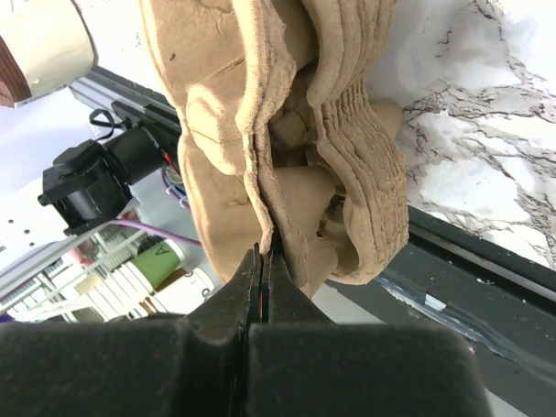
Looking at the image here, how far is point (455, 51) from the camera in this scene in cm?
15.9

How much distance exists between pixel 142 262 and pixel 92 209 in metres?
0.369

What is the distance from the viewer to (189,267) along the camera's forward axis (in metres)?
0.800

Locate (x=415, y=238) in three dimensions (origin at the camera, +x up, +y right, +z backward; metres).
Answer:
(-0.022, 0.099, -0.259)

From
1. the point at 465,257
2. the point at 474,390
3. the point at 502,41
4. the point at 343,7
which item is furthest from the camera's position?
the point at 465,257

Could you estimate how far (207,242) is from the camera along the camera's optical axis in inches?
8.59

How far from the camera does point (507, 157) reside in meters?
0.171

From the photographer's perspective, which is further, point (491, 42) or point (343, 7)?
point (491, 42)

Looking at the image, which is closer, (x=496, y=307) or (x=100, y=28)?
(x=496, y=307)

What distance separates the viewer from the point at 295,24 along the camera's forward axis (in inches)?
4.74

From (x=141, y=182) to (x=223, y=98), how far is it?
0.569 meters

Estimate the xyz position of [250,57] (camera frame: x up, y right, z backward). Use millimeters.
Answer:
(43, -8, -101)

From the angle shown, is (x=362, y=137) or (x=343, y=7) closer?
(x=343, y=7)

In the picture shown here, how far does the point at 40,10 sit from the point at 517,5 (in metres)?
0.464

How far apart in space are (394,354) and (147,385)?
0.022m

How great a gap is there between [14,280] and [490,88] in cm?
75.6

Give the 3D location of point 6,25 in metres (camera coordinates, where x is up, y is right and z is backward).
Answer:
(0.194, -0.287, -0.379)

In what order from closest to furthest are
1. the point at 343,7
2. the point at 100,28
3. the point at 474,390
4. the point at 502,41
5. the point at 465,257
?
the point at 474,390 → the point at 343,7 → the point at 502,41 → the point at 465,257 → the point at 100,28

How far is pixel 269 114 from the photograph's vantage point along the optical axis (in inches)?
4.55

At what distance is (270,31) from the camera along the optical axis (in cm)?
9.8

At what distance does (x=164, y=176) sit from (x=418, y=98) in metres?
0.448

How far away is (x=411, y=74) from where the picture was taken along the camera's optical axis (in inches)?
7.10

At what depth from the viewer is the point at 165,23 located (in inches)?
6.28
